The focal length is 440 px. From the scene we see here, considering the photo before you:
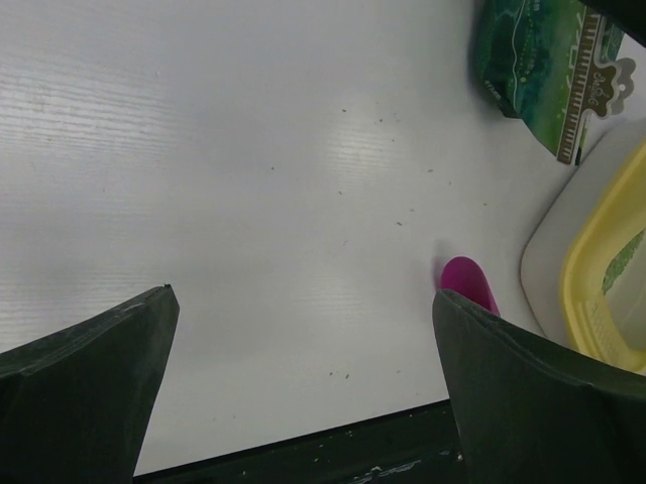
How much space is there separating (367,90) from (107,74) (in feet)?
0.736

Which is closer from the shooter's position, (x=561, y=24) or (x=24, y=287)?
(x=24, y=287)

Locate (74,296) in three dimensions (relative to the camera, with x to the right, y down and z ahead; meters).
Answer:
(-0.178, 0.039, 0.309)

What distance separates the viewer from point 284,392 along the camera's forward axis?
1.359ft

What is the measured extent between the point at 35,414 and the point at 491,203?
1.725 feet

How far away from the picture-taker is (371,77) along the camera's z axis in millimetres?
415

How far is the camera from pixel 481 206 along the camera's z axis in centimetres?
52.2

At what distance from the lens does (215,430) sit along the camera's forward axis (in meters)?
0.382

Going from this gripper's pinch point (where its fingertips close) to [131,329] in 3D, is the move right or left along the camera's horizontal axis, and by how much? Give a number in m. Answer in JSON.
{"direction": "left", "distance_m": 0.044}

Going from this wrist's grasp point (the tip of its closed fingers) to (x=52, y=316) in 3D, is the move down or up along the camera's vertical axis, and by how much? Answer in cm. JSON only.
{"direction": "down", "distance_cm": 3.4}

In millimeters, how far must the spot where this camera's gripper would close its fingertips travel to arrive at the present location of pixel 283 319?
260

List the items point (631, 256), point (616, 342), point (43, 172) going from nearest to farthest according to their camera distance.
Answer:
point (43, 172), point (616, 342), point (631, 256)

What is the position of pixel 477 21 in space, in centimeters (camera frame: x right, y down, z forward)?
(16.8, -24.0, 47.6)

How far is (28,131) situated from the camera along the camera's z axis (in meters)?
0.281

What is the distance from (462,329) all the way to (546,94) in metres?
0.350

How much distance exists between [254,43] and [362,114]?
0.390 ft

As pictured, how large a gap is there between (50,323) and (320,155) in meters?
0.251

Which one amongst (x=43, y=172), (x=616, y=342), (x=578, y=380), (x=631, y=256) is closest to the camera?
(x=578, y=380)

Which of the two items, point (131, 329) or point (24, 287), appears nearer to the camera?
point (131, 329)

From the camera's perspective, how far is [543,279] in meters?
0.532

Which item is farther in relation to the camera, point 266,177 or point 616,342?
point 616,342

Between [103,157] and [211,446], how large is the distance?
0.847ft

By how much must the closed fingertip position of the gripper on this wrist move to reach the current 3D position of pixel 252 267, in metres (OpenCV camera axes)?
(-0.055, 0.004, 0.229)

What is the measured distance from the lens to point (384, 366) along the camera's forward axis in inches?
18.78

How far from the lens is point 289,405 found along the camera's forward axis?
1.375ft

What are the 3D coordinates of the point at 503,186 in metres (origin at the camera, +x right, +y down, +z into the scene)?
(0.221, -0.069, 0.538)

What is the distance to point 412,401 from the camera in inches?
20.05
